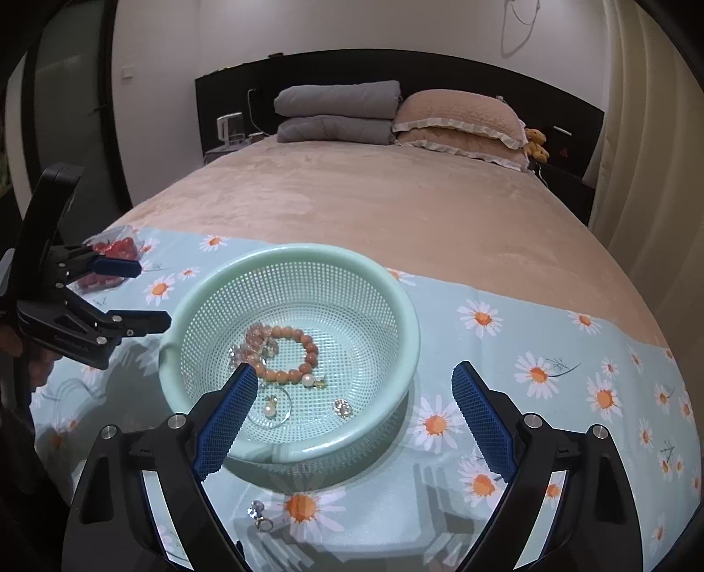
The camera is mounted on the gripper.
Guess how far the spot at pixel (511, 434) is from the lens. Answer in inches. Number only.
2.6
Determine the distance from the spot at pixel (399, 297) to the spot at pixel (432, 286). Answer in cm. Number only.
14.4
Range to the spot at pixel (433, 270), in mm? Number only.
372
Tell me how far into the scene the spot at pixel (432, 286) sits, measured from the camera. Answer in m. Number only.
0.343
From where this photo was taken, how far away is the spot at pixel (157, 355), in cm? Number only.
25.0
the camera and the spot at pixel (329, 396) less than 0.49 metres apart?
Yes
